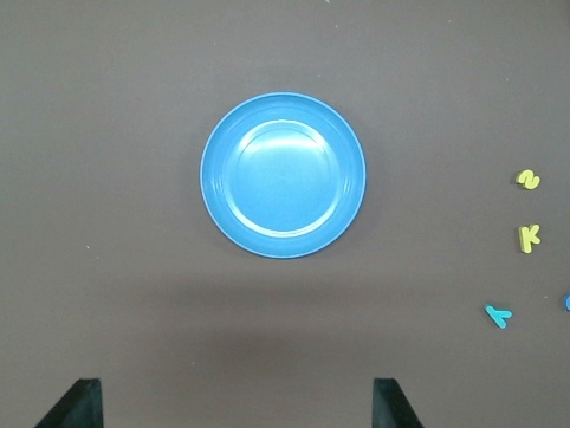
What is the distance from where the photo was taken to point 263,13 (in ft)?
1.832

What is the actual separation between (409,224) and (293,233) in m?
0.146

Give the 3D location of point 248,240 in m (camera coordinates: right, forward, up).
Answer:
(-0.044, 0.559, -0.033)

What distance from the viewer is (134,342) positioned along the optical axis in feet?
1.928

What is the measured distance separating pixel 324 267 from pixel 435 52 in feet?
0.974

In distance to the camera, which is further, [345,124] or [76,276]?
[76,276]

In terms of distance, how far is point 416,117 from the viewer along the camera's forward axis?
0.569m

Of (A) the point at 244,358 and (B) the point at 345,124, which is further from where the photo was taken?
(A) the point at 244,358

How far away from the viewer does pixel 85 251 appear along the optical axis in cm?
57.8

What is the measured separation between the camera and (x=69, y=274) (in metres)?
0.581

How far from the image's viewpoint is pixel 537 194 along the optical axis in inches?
22.69

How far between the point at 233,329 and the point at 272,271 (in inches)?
3.58

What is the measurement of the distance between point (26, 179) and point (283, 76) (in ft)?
1.152

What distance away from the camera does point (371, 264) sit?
0.581m

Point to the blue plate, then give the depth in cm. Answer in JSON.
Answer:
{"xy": [284, 176], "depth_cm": 56.3}

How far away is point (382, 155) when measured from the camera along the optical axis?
0.572 metres

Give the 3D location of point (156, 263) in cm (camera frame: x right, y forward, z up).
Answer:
(-16.4, 58.0, -6.3)
